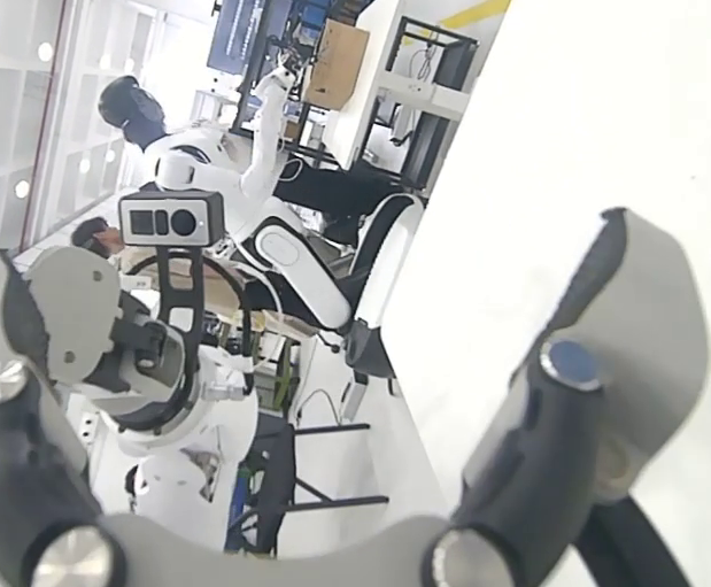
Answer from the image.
How far away does the spot at (684, 221) sit from the point where this was shot? Answer in centimeters. Number only. -> 29.2
How far is the spot at (485, 148) from where the picture was taken? Answer in centimeters. Number only. -> 53.2
Quick one: depth of the spot at (540, 101)? Answer in centimeters. Number only. -> 45.1
